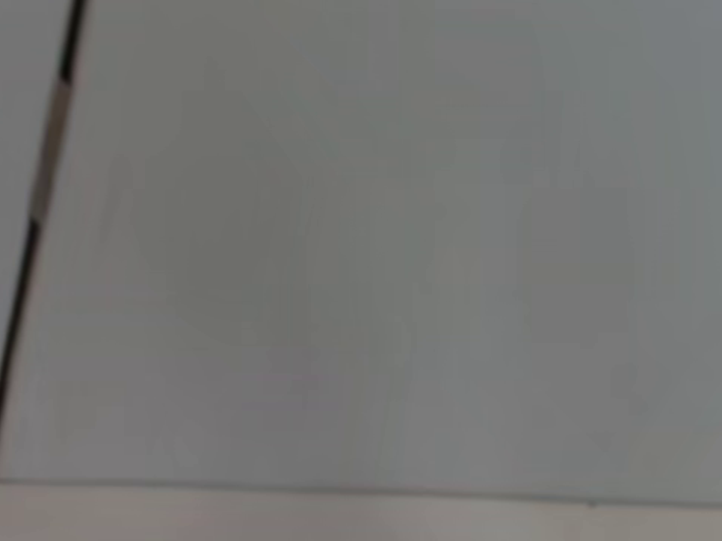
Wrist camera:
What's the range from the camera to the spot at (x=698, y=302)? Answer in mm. It's about 357mm away.
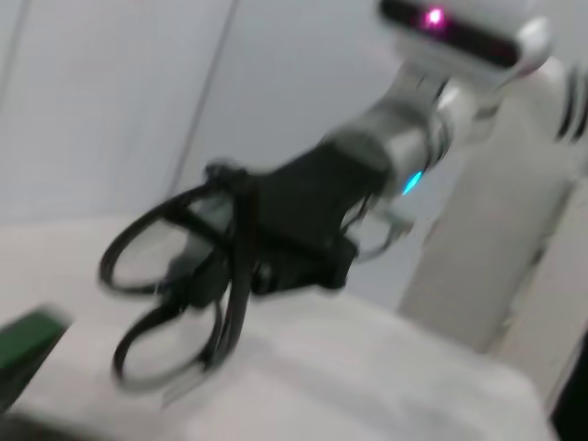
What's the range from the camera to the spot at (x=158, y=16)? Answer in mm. It's about 678mm away.
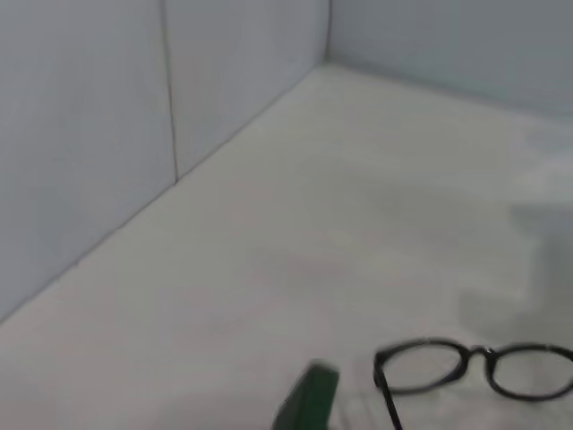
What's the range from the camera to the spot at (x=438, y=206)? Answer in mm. It's about 540mm away.
